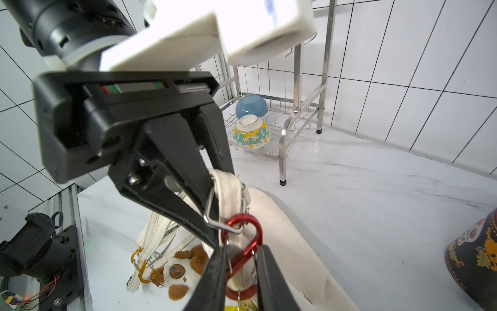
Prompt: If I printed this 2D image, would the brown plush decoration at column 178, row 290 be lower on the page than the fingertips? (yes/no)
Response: Yes.

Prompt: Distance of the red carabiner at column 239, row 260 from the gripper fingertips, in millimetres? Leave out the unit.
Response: 6

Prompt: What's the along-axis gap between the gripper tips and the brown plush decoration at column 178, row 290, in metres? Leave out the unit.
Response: 0.108

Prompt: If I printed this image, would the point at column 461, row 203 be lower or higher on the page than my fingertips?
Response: Higher.

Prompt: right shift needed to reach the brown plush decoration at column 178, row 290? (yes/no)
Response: No.

